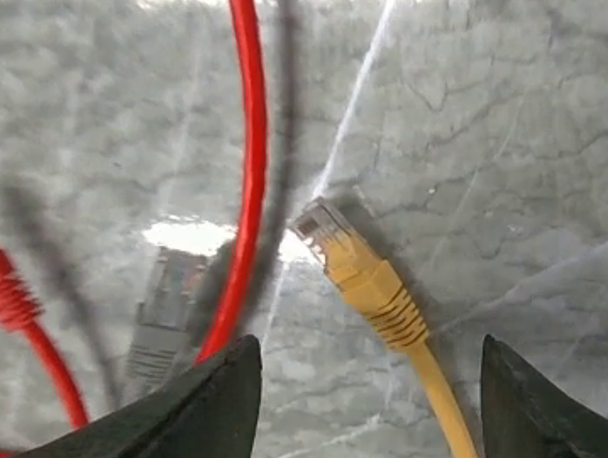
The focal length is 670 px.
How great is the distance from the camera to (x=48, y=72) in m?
0.197

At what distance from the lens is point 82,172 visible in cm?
20.1

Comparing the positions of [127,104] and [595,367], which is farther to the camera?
[127,104]

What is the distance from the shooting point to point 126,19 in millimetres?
183

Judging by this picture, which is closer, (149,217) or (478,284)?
(478,284)

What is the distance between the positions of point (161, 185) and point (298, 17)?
61mm

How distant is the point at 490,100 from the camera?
15.1 cm

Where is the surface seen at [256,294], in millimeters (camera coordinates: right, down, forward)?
(-13, 18, 189)

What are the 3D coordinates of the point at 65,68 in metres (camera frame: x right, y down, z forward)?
(-0.064, -0.043, 0.194)

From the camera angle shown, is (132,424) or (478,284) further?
(478,284)

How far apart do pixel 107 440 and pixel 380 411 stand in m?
0.106

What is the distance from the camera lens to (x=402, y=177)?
16.4cm

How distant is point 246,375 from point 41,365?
12.0cm

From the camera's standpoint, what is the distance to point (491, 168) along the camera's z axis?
0.507 ft

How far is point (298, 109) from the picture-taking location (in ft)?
0.558

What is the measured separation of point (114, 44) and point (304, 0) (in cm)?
5.5

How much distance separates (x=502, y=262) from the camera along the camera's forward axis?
0.159 metres

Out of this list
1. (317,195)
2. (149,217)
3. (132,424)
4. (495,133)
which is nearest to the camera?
(132,424)

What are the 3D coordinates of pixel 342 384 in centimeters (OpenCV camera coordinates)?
(1.1, 4.4, 18.6)

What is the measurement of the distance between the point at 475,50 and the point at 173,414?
0.336 feet

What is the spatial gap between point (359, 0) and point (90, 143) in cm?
8.8

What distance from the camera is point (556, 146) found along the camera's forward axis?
14.8 cm

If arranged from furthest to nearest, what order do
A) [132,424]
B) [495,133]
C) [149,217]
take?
[149,217] → [495,133] → [132,424]
